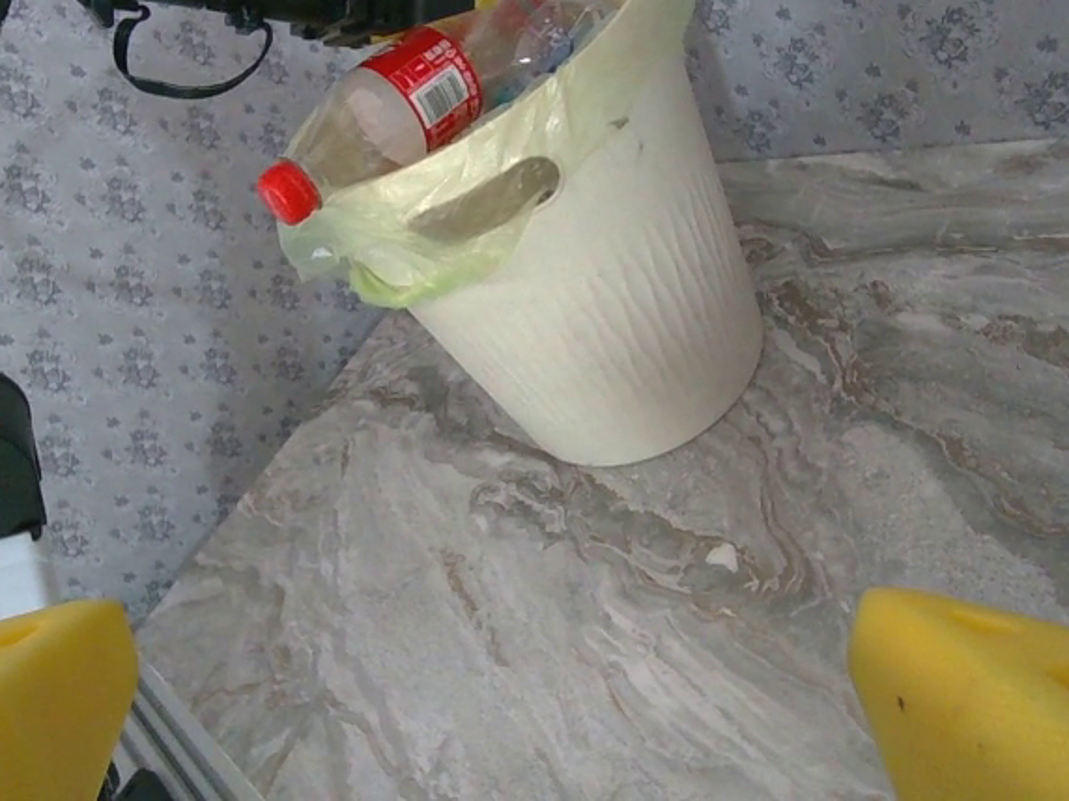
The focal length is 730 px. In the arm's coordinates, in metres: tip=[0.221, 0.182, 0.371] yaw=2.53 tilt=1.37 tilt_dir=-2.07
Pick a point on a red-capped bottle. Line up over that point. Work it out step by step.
Red-capped bottle: at (374, 111)
Where the gripper would land: below the picture
Gap right in the picture ≈ -0.076 m
Gap up in the picture ≈ 0.334 m
Picture right, in the arm's axes = (cos(yaw), sin(yaw)) = (cos(2.53), sin(2.53)) = (-0.819, 0.574)
Picture up, in the arm's axes = (-sin(yaw), cos(yaw)) = (-0.574, -0.819)
Move = gap right × picture right + gap up × picture up = -0.076 × (-0.819, 0.574) + 0.334 × (-0.574, -0.819) = (-0.129, -0.317) m
Goal = tip + move = (0.221, 0.182) + (-0.129, -0.317) = (0.092, -0.135) m
Length of the move = √((-0.129)² + (-0.317)²) = 0.342 m
Already lined up (within 0.02 m)? 0.342 ≥ 0.02, so no
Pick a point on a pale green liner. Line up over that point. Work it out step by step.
Pale green liner: at (352, 232)
Where the gripper would land: below the picture
Gap right in the picture ≈ -0.111 m
Gap up in the picture ≈ 0.291 m
Picture right, in the arm's axes = (cos(yaw), sin(yaw)) = (cos(2.53), sin(2.53)) = (-0.819, 0.574)
Picture up, in the arm's axes = (-sin(yaw), cos(yaw)) = (-0.574, -0.819)
Move = gap right × picture right + gap up × picture up = -0.111 × (-0.819, 0.574) + 0.291 × (-0.574, -0.819) = (-0.076, -0.302) m
Goal = tip + move = (0.221, 0.182) + (-0.076, -0.302) = (0.145, -0.120) m
Length of the move = √((-0.076)² + (-0.302)²) = 0.311 m
Already lined up (within 0.02 m)? 0.311 ≥ 0.02, so no
